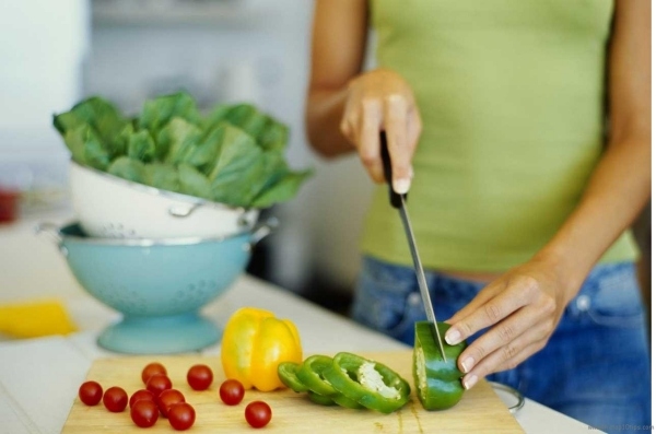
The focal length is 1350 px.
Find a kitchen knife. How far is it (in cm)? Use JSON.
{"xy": [411, 241], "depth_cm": 142.2}
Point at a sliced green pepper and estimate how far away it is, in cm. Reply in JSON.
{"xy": [436, 368], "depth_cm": 132.0}
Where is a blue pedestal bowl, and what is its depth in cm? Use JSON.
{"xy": [155, 283], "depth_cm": 154.9}
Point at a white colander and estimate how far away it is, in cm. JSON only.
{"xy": [147, 209], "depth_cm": 152.5}
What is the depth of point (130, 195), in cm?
152.3
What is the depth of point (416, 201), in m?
1.69
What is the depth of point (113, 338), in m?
1.59
